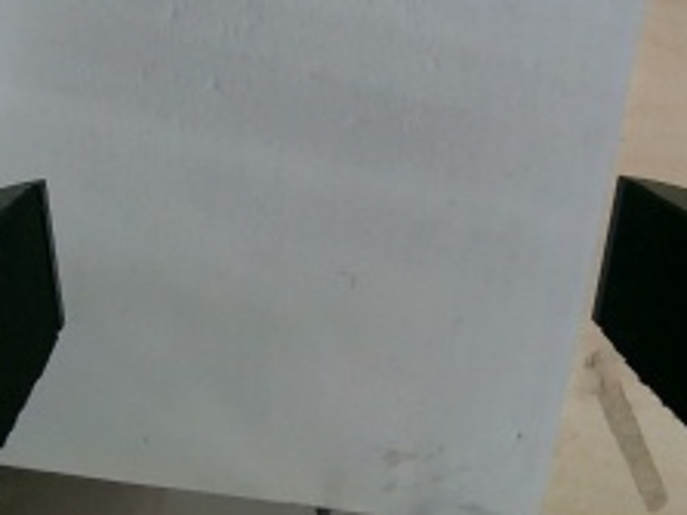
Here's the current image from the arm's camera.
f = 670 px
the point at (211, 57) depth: 0.261 m
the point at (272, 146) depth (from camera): 0.270 m
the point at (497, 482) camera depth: 0.307 m
